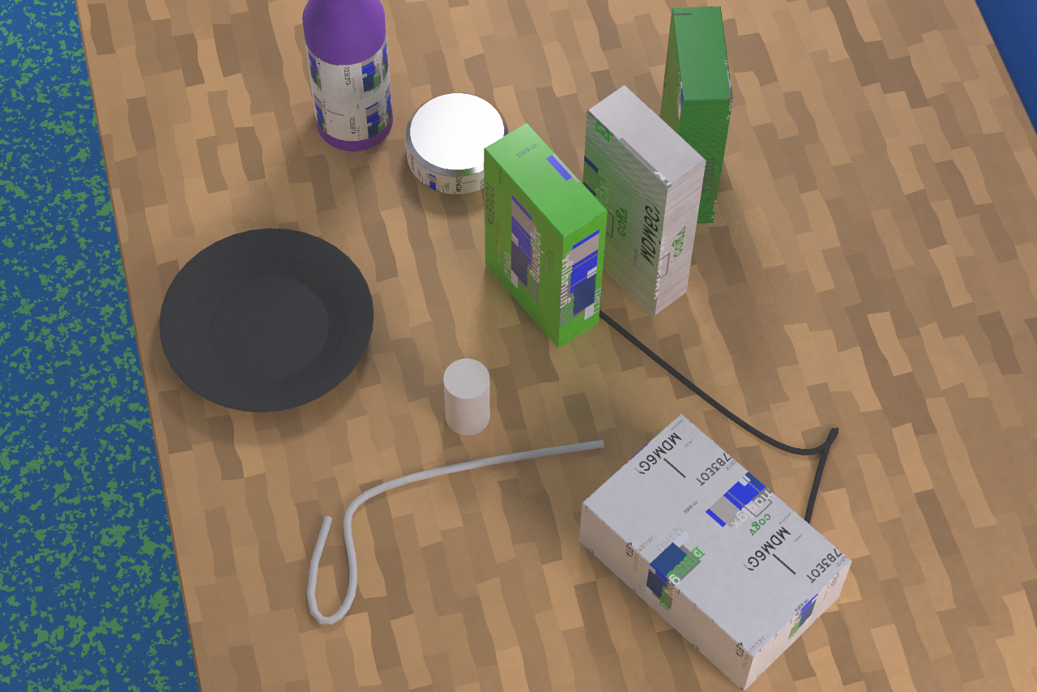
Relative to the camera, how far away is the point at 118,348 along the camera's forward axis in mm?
2356

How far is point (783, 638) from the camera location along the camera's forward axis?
145.2cm

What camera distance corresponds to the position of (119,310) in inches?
93.78

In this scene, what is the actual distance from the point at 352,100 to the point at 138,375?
2.583 ft

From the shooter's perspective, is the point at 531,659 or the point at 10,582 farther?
the point at 10,582

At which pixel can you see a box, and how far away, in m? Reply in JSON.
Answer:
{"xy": [544, 234], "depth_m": 1.507}

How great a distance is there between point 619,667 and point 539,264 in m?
0.308

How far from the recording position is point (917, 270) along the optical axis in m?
1.656

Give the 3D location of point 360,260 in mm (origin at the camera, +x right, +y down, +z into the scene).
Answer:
(-128, -70, 1658)

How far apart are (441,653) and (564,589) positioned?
10.4 cm

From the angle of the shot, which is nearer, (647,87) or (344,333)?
(344,333)

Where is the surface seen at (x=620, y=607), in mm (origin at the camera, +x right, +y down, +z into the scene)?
(75, 193, 1508)

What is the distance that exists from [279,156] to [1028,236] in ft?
2.045

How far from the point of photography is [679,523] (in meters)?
1.468

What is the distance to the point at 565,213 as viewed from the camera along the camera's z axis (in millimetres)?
1487

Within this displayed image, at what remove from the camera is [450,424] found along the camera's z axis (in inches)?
61.99

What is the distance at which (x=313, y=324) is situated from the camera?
162.3 cm

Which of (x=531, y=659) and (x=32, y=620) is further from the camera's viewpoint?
(x=32, y=620)
